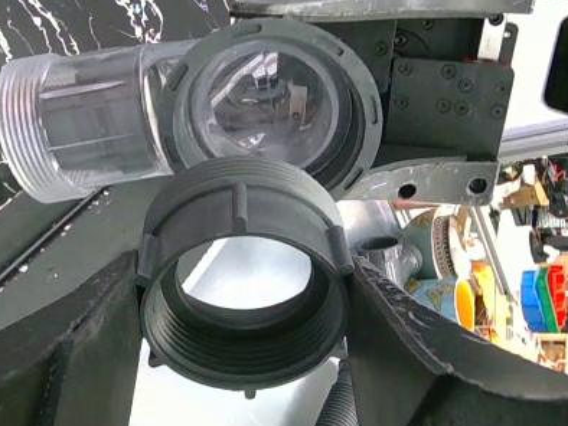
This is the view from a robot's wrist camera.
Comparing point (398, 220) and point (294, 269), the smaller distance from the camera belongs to point (294, 269).
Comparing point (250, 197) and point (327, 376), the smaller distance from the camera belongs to point (250, 197).
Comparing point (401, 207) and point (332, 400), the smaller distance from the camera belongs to point (332, 400).
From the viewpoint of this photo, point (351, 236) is 83.3 cm away.
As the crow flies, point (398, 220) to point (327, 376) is 35.4 cm.
